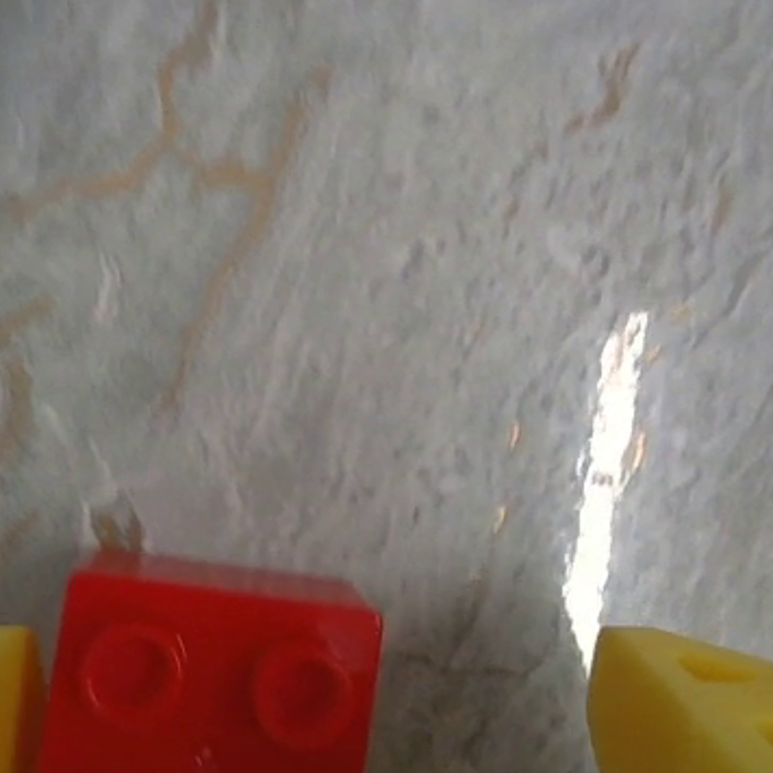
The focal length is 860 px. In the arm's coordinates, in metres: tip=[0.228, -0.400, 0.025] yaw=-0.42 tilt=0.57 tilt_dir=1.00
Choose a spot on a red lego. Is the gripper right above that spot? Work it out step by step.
Red lego: at (213, 689)
Spot straight below the gripper: (315, 675)
Gap right in the picture ≈ -0.011 m
Gap up in the picture ≈ 0.002 m
Picture right, in the arm's axes = (cos(yaw), sin(yaw)) = (cos(-0.42), sin(-0.42)) = (0.913, -0.408)
Picture up, in the arm's axes = (-sin(yaw), cos(yaw)) = (0.408, 0.913)
Move = gap right * picture right + gap up * picture up = -0.011 * (0.913, -0.408) + 0.002 * (0.408, 0.913) = (-0.009, 0.006) m
Goal = tip + move = (0.228, -0.400) + (-0.009, 0.006) = (0.219, -0.394) m
Length of the move = sqrt((-0.009)^2 + 0.006^2) = 0.011 m
Lined up (within 0.02 m)? 0.011 < 0.02, so yes
